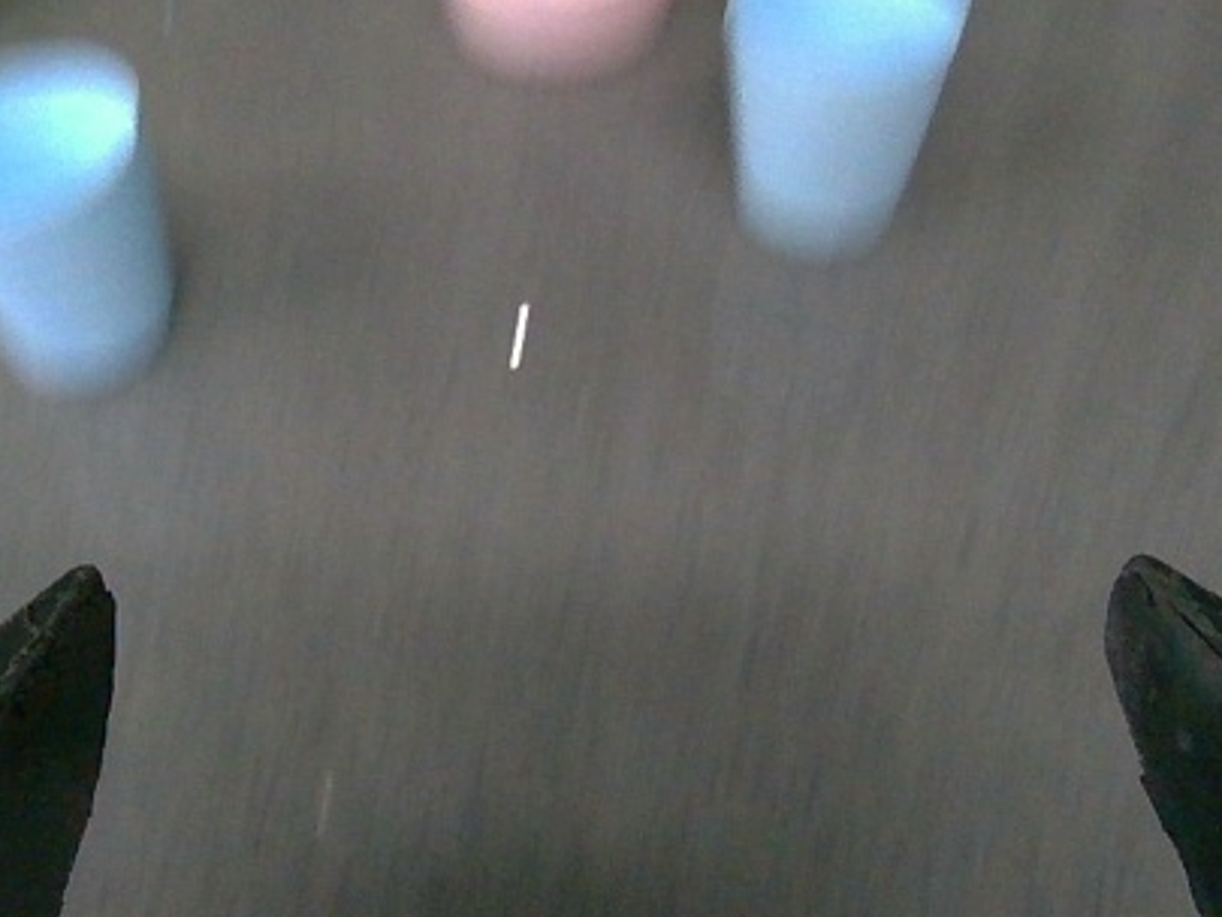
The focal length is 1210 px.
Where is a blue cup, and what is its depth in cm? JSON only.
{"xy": [846, 1], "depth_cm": 40.9}
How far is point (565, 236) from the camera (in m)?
0.376
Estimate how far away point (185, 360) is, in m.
0.357
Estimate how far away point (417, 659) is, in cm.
29.3
